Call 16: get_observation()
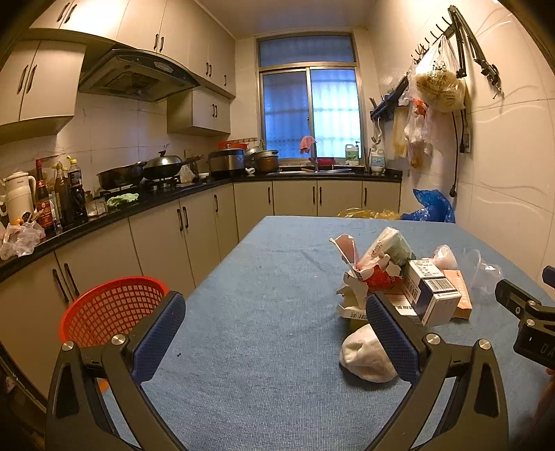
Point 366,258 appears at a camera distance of 194 millimetres.
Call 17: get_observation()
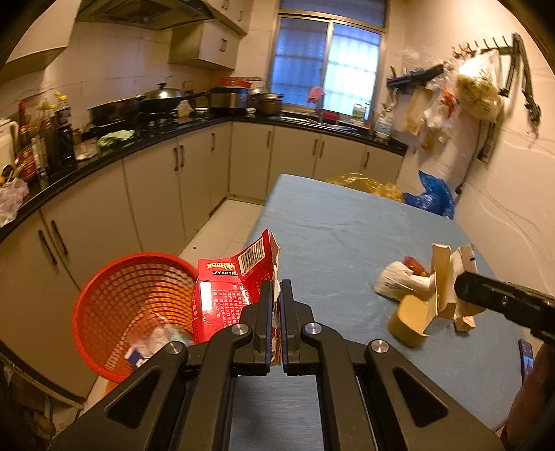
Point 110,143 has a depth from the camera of 600 millimetres.
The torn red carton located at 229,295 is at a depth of 136 millimetres.
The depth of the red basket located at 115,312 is 255 millimetres.
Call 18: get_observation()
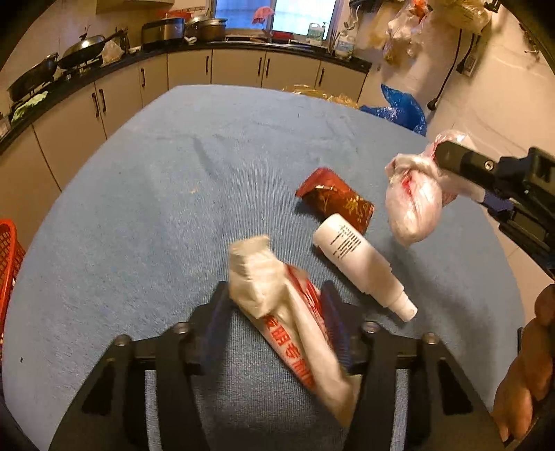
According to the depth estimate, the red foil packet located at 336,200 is 165 millimetres from the camera.
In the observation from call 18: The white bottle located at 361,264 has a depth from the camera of 136 millimetres.
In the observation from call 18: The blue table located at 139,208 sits 160 millimetres from the camera.
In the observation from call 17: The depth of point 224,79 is 1521 millimetres.
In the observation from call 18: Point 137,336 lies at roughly 100 millimetres from the camera.
